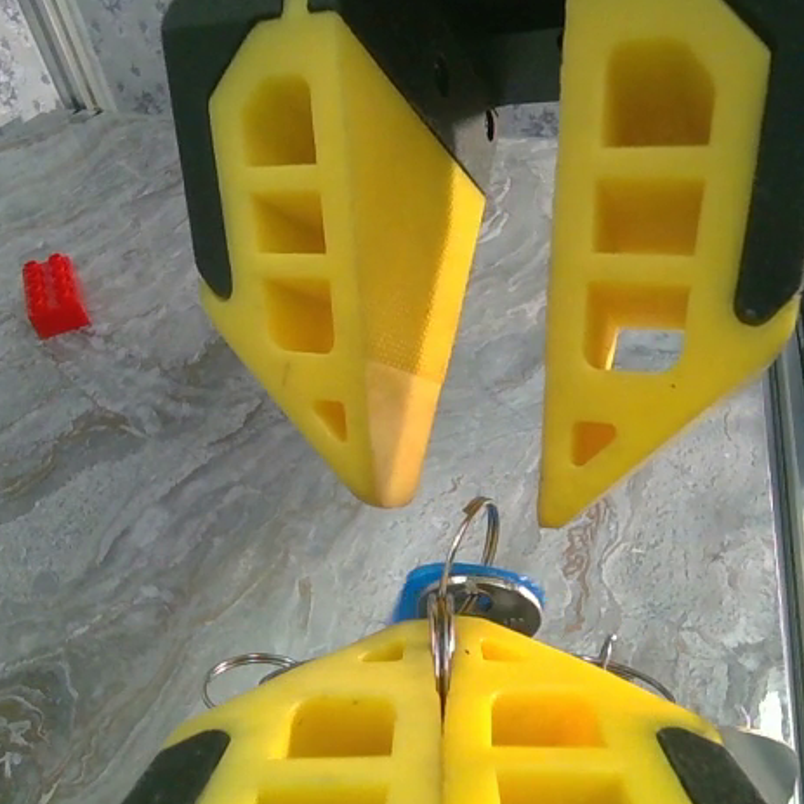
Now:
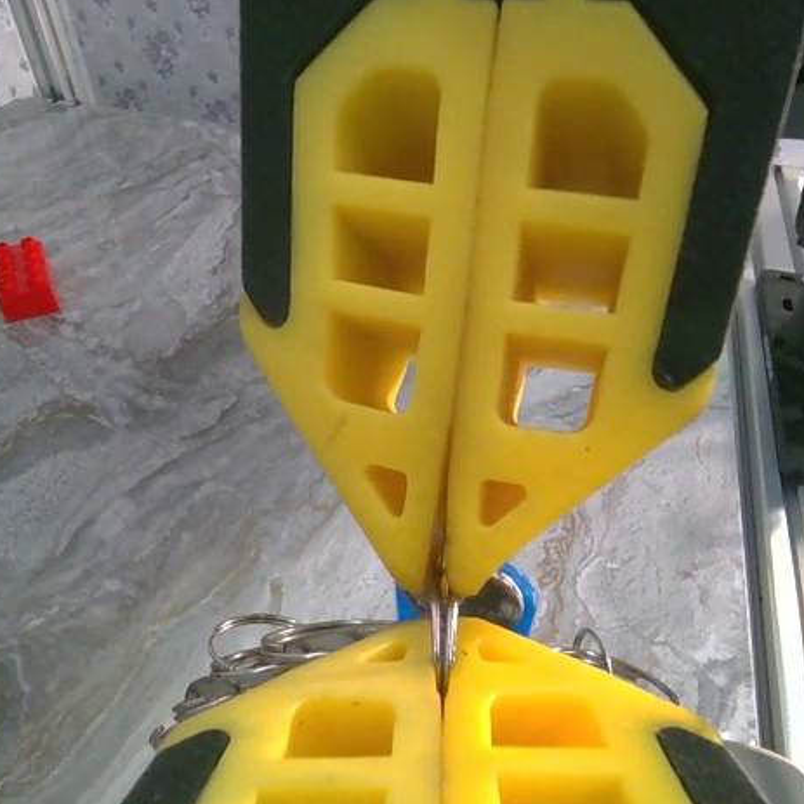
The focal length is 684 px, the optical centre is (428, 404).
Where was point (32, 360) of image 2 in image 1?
[65, 374]
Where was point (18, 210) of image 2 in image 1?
[46, 226]
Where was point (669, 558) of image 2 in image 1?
[697, 540]
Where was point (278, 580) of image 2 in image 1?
[307, 581]
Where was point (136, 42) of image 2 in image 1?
[149, 45]
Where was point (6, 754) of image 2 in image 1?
[59, 757]
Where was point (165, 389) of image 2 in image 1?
[192, 396]
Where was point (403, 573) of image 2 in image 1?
moved
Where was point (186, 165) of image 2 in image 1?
hidden
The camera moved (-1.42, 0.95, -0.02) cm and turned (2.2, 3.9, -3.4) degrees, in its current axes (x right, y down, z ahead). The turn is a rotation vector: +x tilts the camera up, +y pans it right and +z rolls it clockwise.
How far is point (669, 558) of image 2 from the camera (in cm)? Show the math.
Same point in image 1: (697, 540)
Lens distortion: small
Without the rotation = (697, 540) rotated by (-2.2, -3.9, 3.4) degrees = (638, 578)
Parallax in x = 638 - 669 = -31 px
Pixels from centre = 638 - 428 = 210 px
Depth = (focal length × move right - pixels from centre × move ahead) / parallax = (684 × (-1.42) - 210 × (-0.02)) / (-31) = (-971.28 - (-4.2)) / (-31) = -967.08 / (-31) = 31.2 cm
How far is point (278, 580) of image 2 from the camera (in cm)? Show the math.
Same point in image 1: (307, 581)
Lens distortion: small
Without the rotation = (307, 581) rotated by (-2.2, -3.9, 3.4) degrees = (245, 603)
Parallax in x = 245 - 278 = -33 px
Pixels from centre = 245 - 428 = -183 px
Depth = (focal length × move right - pixels from centre × move ahead) / parallax = (684 × (-1.42) - (-183) × (-0.02)) / (-33) = (-971.28 - 3.66) / (-33) = -974.94 / (-33) = 29.5 cm
